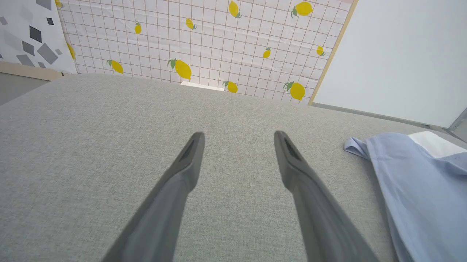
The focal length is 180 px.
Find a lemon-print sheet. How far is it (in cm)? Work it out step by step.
Pixel: (249, 46)
Opposite edges: (73, 52), (330, 52)
Apparent size = 330 - 73 = 257 px
Real size ≈ 119.7 cm
Depth = focal length × real size / apparent size = 180 × 119.7 / 257 = 83.8 cm
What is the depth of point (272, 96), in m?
0.906
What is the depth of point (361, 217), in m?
0.187
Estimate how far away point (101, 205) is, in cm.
15.6
